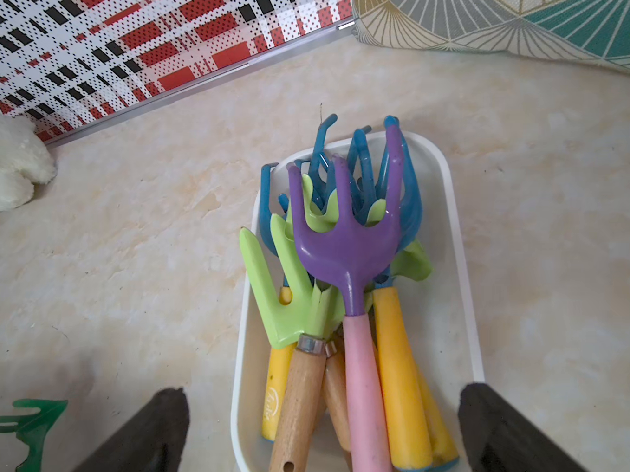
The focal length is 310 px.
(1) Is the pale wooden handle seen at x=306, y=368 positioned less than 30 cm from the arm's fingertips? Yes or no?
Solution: Yes
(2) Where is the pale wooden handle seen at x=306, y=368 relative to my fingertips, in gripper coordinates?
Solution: Left by 0.009 m / down by 0.076 m / forward by 0.083 m
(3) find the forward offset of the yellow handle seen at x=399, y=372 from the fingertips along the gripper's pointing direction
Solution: 0.079 m
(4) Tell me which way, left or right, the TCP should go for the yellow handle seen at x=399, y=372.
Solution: Right
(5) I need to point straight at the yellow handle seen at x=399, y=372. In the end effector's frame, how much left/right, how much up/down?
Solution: Right by 0.050 m / down by 0.074 m
